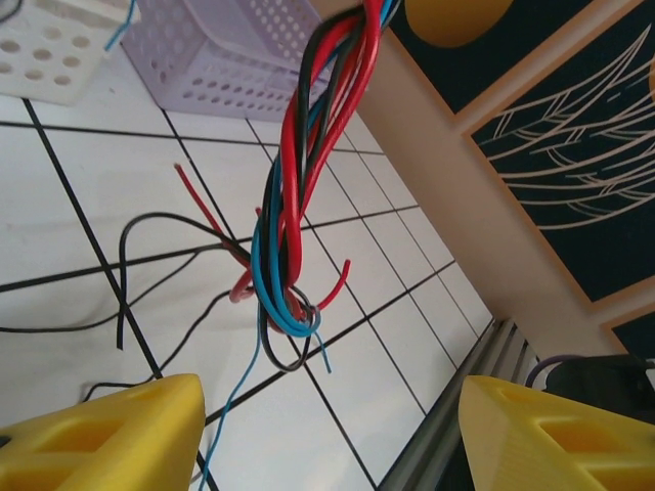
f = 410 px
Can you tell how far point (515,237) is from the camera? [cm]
62 centimeters
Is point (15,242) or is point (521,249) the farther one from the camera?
point (521,249)
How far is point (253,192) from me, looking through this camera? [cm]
35 centimeters
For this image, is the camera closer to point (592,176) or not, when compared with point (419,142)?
yes
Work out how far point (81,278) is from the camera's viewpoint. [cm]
21 centimeters
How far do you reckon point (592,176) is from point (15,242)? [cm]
64 centimeters
